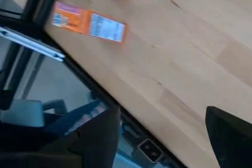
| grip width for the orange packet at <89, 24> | 3.9cm. |
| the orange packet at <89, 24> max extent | 13.1cm. |
